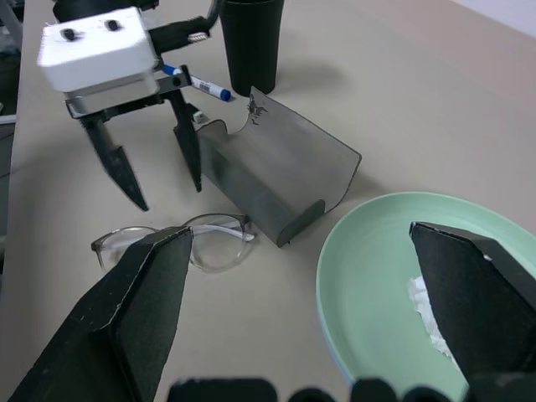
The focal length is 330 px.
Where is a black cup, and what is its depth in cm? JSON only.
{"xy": [252, 43], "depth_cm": 34.8}
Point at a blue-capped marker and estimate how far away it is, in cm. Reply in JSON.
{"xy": [201, 85], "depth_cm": 41.4}
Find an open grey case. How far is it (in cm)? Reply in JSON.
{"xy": [273, 180], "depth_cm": 31.8}
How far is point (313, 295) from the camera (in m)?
0.251
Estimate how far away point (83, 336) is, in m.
0.056
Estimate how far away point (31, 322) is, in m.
0.245
